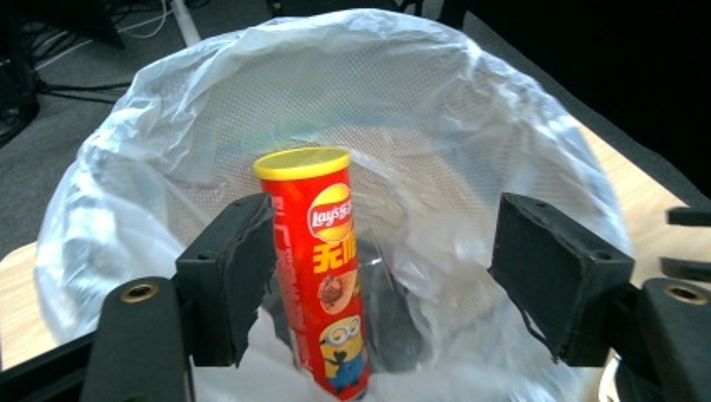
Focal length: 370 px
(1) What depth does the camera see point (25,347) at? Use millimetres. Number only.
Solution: 365
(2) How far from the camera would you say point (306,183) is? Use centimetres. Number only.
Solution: 19.8
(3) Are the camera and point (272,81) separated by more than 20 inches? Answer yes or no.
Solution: No.
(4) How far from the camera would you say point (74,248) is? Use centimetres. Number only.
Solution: 13.9
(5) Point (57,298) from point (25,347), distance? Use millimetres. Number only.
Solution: 342
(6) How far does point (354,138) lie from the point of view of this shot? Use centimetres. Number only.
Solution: 27.6
